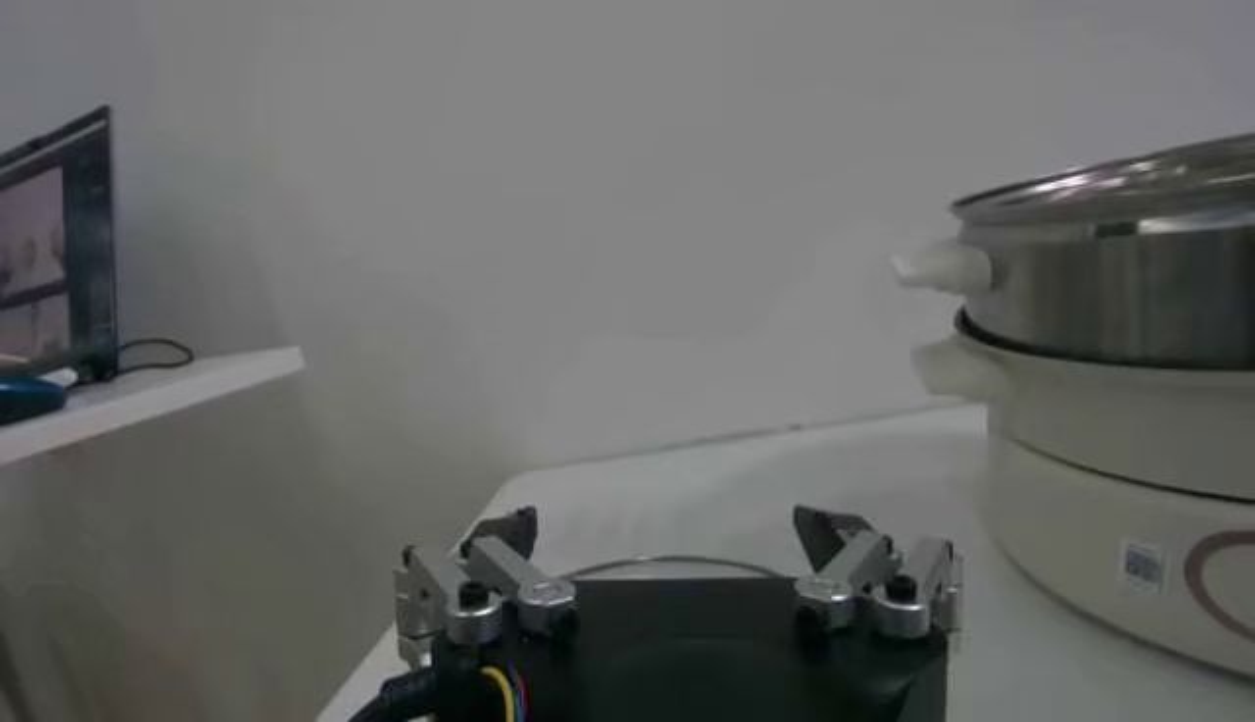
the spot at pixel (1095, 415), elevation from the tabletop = 12.1 cm
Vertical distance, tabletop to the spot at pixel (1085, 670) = 0.0 cm
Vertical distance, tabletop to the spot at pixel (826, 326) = 10.3 cm
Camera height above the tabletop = 24.6 cm
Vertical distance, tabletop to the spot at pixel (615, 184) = 29.0 cm
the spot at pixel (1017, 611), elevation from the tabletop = 0.0 cm
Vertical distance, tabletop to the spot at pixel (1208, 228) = 19.8 cm
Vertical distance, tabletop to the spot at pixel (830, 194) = 23.2 cm
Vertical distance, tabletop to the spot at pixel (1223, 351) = 15.2 cm
